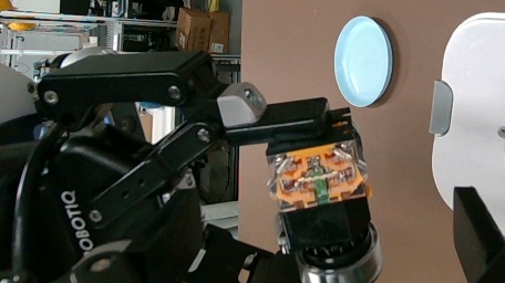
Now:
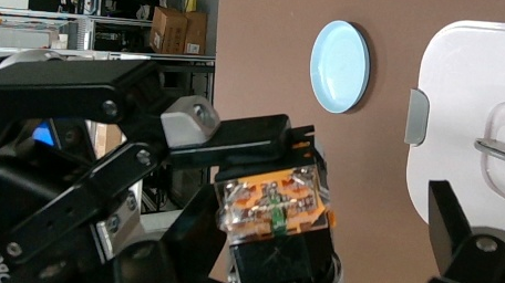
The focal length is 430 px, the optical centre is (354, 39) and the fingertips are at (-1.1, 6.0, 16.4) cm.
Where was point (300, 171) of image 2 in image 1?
[340, 146]
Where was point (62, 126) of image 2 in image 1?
[120, 115]
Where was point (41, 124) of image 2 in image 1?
[110, 109]
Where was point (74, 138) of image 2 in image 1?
[129, 126]
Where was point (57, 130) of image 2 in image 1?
[115, 120]
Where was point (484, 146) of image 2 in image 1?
out of view
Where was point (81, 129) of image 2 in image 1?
[134, 119]
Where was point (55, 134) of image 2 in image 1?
[115, 122]
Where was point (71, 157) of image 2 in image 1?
[137, 138]
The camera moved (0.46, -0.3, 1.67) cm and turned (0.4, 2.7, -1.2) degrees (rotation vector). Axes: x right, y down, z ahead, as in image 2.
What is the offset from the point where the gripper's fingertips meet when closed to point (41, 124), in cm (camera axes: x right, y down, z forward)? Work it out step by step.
In image 1: (110, 109)
Lens distortion: small
With the camera's turn undone = (110, 109) rotated by (-0.4, -2.7, 1.2) degrees = (81, 109)
Disparity in x = 81 − 41 = 40 px
Pixels from centre = 81 − 354 = -273 px
Depth = (focal length × move right − pixels from centre × move ahead) ÷ disparity = (430 × 0.46 − (-273) × 1.67) ÷ 40 = (197.8 − (-455.91)) ÷ 40 = 653.71 ÷ 40 = 16.3 cm
Right of the camera ≈ -12.0 cm
Down from the camera ≈ 3.3 cm
Offset = (right, down, depth) − fingertips = (-12.0, 3.3, 16.3) − (-1.1, 6.0, 16.4) = (-10.9, -2.7, -0.1) cm
Between the fingers? no
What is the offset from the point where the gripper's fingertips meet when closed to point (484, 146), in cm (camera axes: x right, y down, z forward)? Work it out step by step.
In image 1: out of view, so can't triangulate
Estimated depth ≈ 39.5 cm
Right of the camera = (x − centre x) × depth ÷ focal length = (484 − 354) × 39.5 ÷ 430 = 11.9 cm
Down from the camera = (y − centre y) × depth ÷ focal length = (146 − 39) × 39.5 ÷ 430 = 9.8 cm
Offset = (right, down, depth) − fingertips = (11.9, 9.8, 39.5) − (-1.1, 6.0, 16.4) = (13.0, 3.8, 23.1) cm
Between the fingers? no
